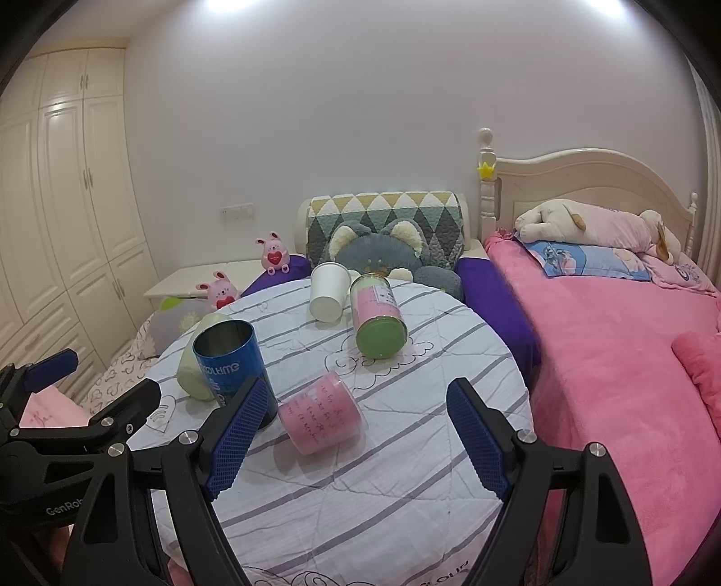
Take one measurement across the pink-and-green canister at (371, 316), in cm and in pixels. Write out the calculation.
Physical span ≈ 6.1 cm
Edge pixels: (353, 320), (400, 312)
Span in the image = sqrt((400 - 353)^2 + (320 - 312)^2) = 48 px
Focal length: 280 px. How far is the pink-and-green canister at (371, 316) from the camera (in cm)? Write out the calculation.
Depth = focal length * physical span / span in the image = 280 * 6.1 / 48 = 35.6 cm
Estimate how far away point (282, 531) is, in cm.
16.8
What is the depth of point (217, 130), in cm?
112.2
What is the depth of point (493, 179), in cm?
100.1
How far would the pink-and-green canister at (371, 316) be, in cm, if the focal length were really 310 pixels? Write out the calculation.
Depth = focal length * physical span / span in the image = 310 * 6.1 / 48 = 39.4 cm
